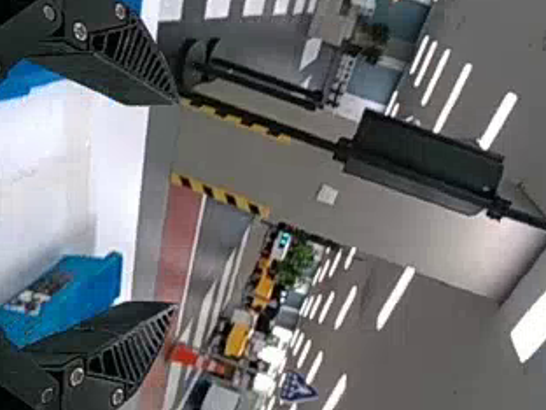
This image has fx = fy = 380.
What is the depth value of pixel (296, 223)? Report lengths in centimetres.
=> 285.0 centimetres.
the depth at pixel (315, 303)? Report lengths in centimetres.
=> 1105.3 centimetres.
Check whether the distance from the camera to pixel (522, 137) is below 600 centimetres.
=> Yes.
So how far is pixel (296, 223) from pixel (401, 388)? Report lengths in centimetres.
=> 242.0 centimetres.
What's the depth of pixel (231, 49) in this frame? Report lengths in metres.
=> 3.193 metres.
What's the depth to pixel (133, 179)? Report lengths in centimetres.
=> 76.8 centimetres.
